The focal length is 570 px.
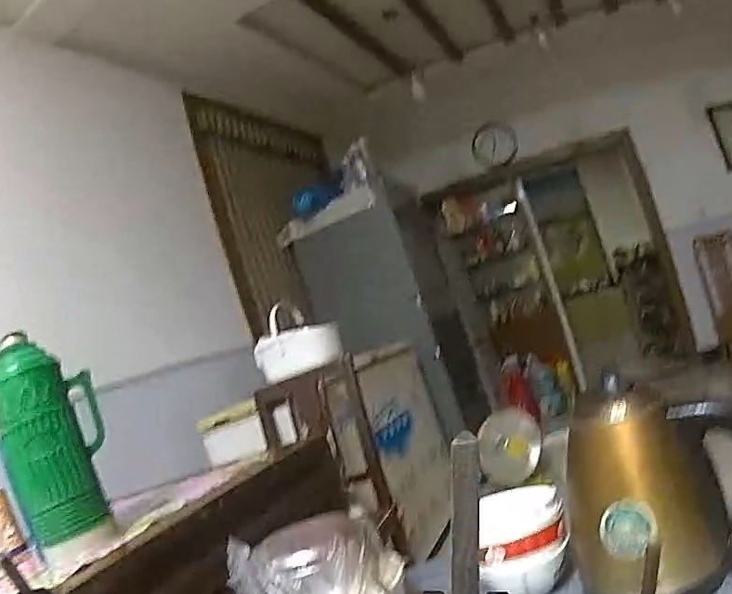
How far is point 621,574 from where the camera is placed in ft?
1.430

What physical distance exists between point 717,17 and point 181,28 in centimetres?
392.1

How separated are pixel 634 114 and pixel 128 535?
472.8 cm

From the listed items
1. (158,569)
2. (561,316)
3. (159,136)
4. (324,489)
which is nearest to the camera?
(158,569)

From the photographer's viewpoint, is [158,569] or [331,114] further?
[331,114]

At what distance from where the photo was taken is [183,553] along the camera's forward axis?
27.12 inches

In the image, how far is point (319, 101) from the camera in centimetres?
405.8

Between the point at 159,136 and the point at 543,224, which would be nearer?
the point at 159,136

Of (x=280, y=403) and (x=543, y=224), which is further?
(x=543, y=224)

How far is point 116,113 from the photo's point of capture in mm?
2427

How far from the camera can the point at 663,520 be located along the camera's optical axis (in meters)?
0.423

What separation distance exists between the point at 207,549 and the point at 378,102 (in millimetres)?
4213

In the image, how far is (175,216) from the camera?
2.600m

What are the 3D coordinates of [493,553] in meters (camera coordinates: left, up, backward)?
(-0.130, -0.262, -0.533)

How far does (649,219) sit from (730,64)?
5.387 feet

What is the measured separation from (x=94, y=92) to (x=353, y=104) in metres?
2.307

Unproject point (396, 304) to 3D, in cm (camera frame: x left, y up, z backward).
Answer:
(-16.3, -4.4, -312.6)

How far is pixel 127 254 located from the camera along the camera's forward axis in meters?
2.232

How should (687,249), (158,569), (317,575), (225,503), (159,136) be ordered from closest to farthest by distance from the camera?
1. (317,575)
2. (158,569)
3. (225,503)
4. (159,136)
5. (687,249)

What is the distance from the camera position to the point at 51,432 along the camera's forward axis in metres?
0.707

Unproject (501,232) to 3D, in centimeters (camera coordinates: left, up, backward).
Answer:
(-113.9, 58.5, -486.0)

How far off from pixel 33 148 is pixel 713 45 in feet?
15.718

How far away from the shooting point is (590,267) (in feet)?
15.678
